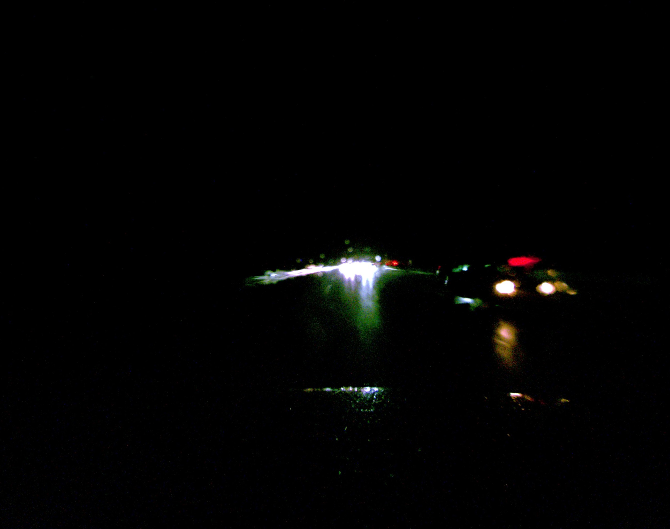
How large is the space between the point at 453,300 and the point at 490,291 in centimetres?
132

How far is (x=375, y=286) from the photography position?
16.6 meters

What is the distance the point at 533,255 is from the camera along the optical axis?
162ft

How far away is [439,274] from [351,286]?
25.0 feet

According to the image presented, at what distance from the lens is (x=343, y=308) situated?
901 cm

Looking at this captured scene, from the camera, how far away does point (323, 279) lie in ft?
89.5

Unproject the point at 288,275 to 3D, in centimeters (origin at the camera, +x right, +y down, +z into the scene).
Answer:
(-495, 90, 2435)

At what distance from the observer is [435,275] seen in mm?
11232

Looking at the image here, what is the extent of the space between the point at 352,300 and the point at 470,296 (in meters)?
4.80

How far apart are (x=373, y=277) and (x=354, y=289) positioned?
1249cm

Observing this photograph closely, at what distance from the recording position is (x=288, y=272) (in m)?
24.9

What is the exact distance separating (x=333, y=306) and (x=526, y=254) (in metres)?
57.8

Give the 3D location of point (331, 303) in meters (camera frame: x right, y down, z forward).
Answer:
(-0.21, 1.57, 10.29)

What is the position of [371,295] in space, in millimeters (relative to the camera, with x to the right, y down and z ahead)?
(1856, 1495, 12278)

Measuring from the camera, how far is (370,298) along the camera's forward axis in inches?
450

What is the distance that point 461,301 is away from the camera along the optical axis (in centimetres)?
904

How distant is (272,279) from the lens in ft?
62.2
